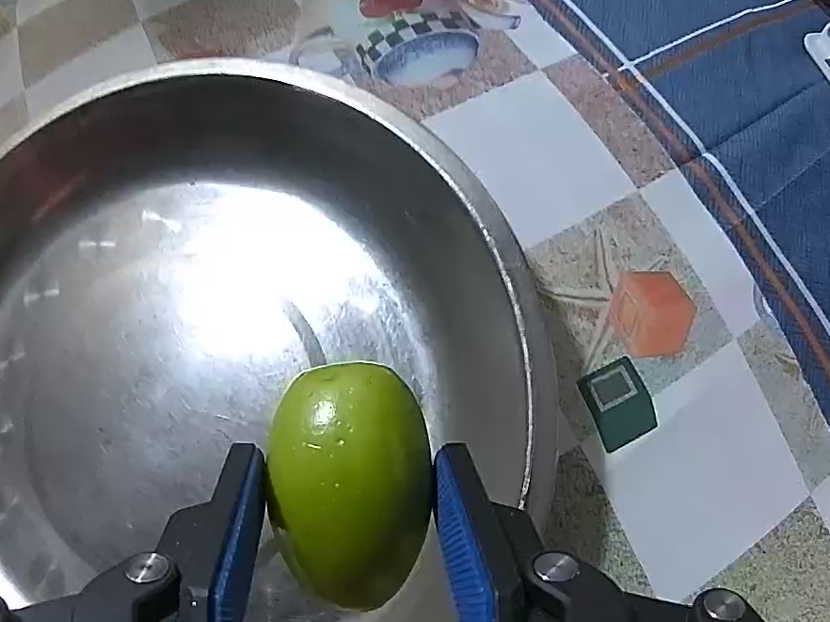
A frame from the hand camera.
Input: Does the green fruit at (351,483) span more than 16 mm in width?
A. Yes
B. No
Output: A
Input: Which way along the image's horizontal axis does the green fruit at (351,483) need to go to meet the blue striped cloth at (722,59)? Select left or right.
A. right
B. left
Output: A
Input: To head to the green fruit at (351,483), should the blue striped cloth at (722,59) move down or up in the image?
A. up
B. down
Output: B
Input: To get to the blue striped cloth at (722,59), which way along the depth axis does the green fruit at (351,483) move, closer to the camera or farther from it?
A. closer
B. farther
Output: B
